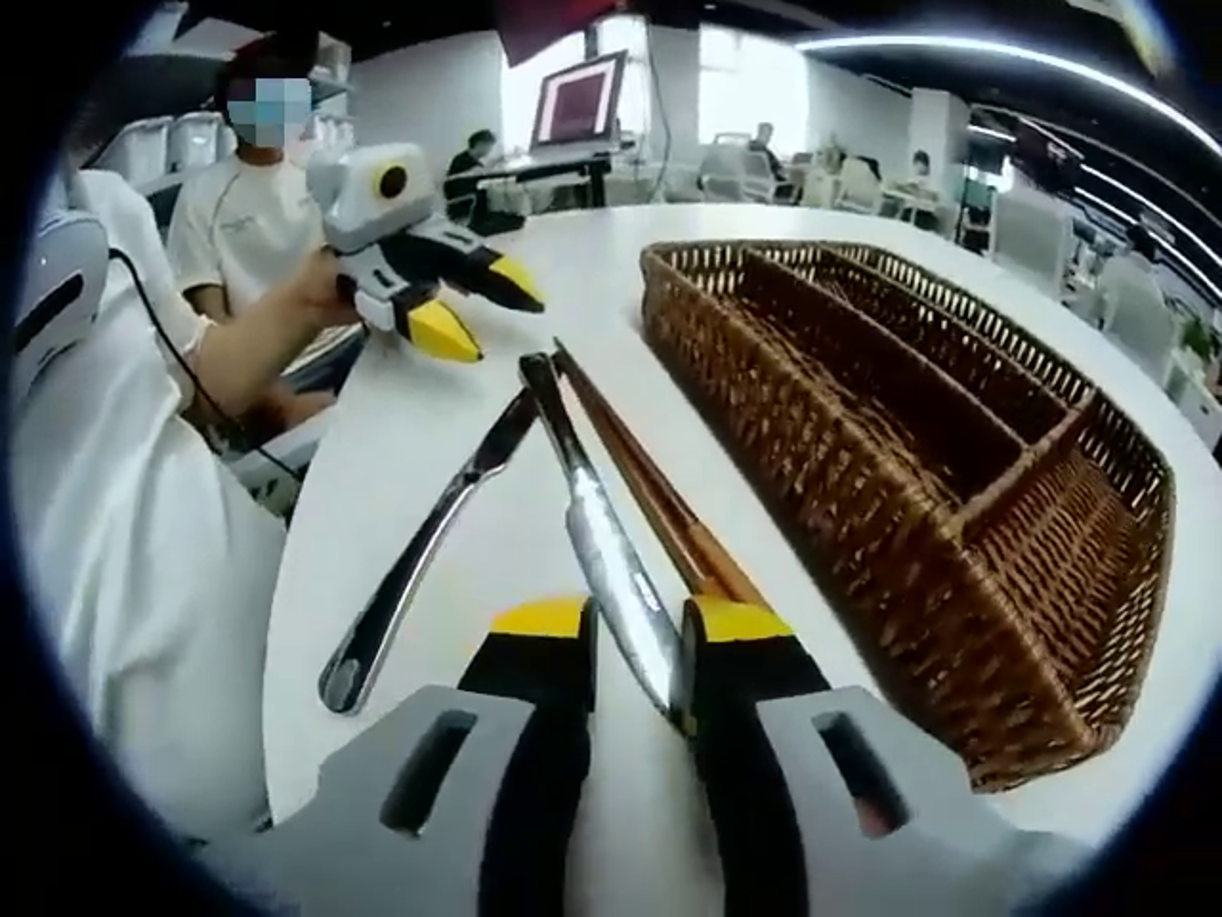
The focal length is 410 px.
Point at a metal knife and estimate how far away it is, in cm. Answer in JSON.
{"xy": [621, 587], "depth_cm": 12.8}
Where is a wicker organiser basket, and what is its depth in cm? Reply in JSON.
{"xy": [948, 564], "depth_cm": 7.6}
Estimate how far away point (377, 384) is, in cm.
23.5
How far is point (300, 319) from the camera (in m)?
0.226
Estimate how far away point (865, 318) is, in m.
0.182
